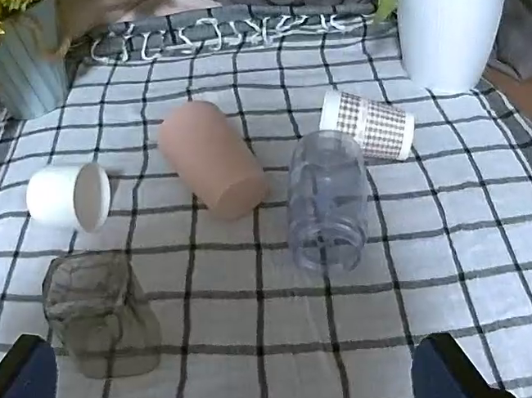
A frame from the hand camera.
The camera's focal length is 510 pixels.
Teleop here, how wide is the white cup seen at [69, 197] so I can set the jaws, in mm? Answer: 61
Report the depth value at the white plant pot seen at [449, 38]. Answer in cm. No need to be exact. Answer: 53
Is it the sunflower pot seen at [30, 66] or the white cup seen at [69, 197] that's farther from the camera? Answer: sunflower pot
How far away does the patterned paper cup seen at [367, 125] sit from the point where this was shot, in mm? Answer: 481
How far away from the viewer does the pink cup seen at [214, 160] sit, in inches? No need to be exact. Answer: 18
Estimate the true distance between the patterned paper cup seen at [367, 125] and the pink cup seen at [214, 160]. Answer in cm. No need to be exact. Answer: 16
